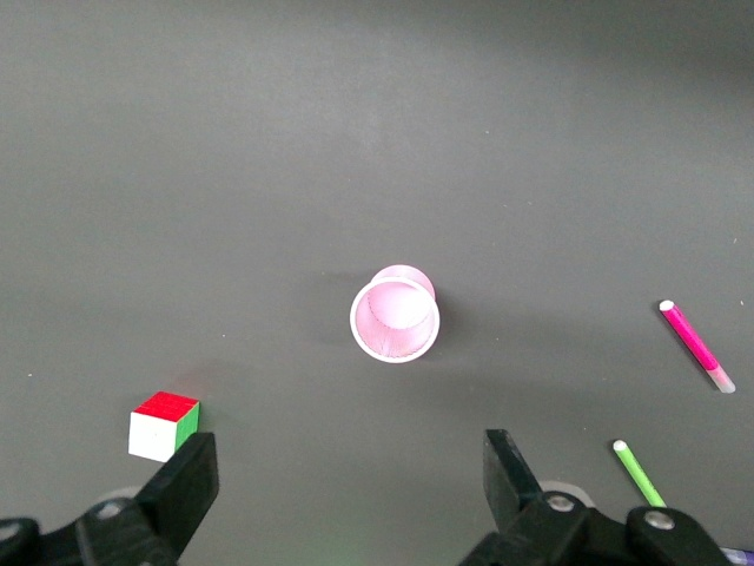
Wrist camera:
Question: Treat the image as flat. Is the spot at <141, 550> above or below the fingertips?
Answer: Below

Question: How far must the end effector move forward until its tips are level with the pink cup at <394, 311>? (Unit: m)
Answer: About 0.379 meters

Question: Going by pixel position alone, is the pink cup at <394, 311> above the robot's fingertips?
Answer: Yes

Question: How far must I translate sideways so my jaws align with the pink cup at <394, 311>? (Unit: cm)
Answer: Right by 2.5 centimeters

